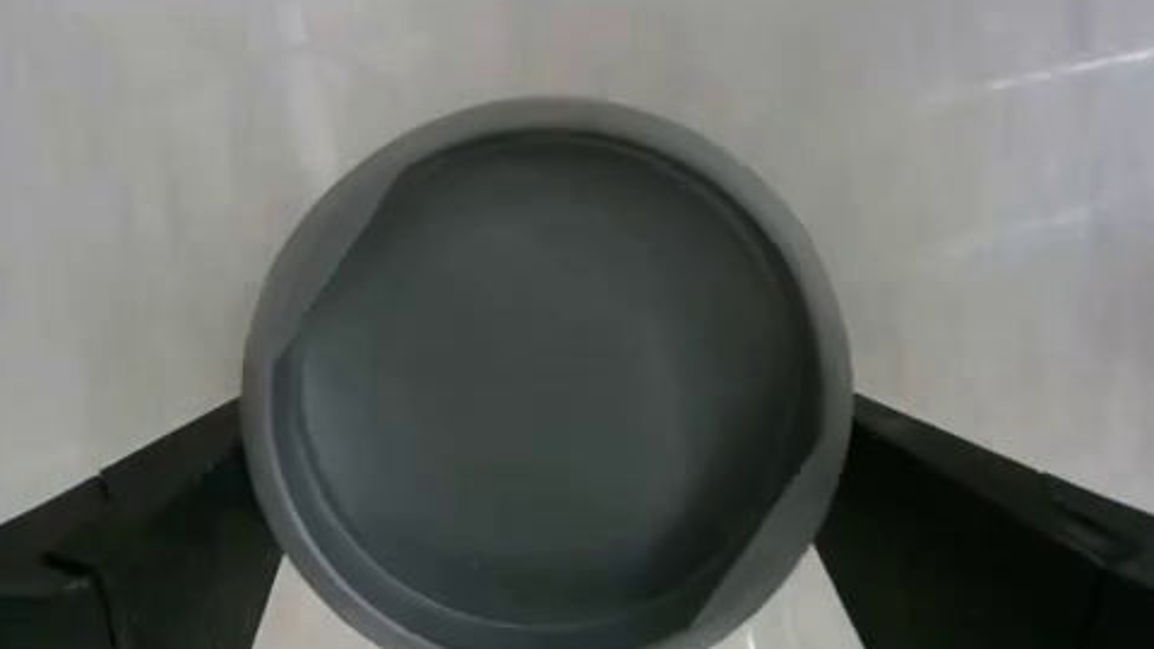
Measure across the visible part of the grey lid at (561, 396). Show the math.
True size ~ 7.3 cm
Edge pixels: (244, 396), (852, 396)
Size in pixels = 852 - 244 = 608 px
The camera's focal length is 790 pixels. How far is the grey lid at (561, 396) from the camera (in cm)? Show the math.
Distance = focal length * true size / size in pixels = 790 * 7.3 / 608 = 9.5 cm
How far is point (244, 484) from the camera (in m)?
0.085
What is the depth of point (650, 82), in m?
0.136
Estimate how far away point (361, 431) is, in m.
0.095
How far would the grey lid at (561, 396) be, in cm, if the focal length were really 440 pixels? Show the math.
Distance = focal length * true size / size in pixels = 440 * 7.3 / 608 = 5.3 cm
